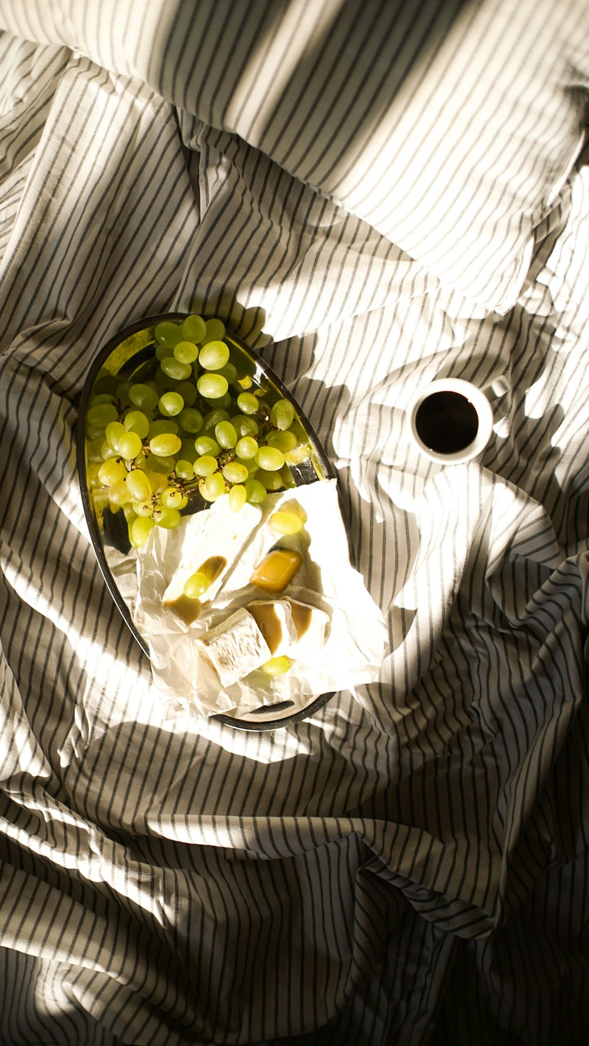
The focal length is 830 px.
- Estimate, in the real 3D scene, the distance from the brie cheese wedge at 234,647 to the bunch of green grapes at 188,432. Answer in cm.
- They're about 18.0cm apart.
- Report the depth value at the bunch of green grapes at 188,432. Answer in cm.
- 68.1cm or so.
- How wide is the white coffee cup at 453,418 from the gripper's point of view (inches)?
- 2.9in or so.
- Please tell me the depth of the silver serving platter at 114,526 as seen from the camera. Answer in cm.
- About 68.8cm.
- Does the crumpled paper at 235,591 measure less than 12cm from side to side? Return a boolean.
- false
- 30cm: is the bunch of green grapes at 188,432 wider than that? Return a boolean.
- false
